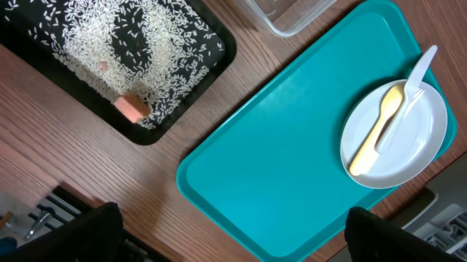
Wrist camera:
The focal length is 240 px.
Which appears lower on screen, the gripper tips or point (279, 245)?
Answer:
Point (279, 245).
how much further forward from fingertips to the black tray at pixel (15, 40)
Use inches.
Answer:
About 8.9 inches.
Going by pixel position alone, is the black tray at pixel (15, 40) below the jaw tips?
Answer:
No.
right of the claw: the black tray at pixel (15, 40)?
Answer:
No.
